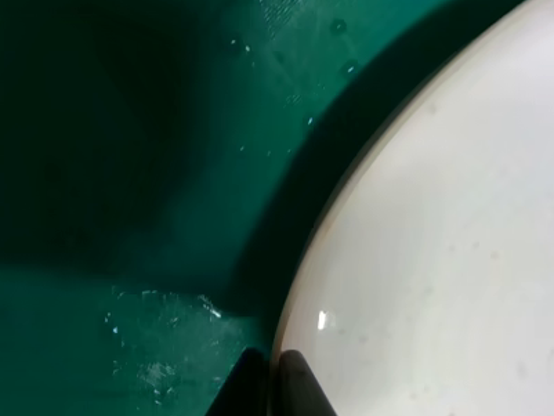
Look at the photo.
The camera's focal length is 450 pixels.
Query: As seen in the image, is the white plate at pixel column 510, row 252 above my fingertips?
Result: yes
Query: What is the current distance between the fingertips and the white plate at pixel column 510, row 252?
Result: 6.8 cm
